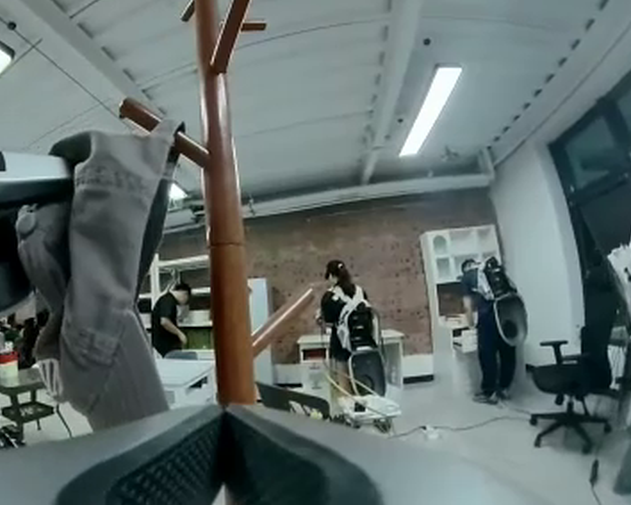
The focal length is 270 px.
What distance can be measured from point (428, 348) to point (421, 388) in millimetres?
462

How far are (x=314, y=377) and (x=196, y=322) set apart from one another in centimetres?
145.1

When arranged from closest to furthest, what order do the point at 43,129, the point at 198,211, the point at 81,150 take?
1. the point at 81,150
2. the point at 43,129
3. the point at 198,211

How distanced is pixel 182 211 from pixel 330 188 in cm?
195.2

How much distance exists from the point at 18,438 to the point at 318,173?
3.726 metres

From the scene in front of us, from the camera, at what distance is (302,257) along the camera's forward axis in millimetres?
3353

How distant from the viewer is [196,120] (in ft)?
6.574

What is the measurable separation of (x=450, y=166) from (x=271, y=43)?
107.19 inches

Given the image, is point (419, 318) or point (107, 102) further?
point (419, 318)

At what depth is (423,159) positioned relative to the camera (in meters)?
3.354

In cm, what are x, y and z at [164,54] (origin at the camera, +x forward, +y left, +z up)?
(132.9, 85.1, 129.9)

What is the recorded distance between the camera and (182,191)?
2425 mm

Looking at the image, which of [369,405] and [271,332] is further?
[369,405]

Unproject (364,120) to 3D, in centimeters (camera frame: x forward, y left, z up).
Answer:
(248.0, -49.5, 121.0)

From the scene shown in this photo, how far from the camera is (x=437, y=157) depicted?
3.332 metres

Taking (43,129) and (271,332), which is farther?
(43,129)

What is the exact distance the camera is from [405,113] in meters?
2.463

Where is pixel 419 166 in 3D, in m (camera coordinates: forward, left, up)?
(3.409, -1.322, 1.052)

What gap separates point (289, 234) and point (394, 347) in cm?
177.1

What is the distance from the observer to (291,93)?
199.2 cm

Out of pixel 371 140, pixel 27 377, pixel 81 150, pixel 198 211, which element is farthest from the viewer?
pixel 198 211

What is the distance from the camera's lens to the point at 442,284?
3.193 metres

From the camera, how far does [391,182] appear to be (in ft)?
10.692
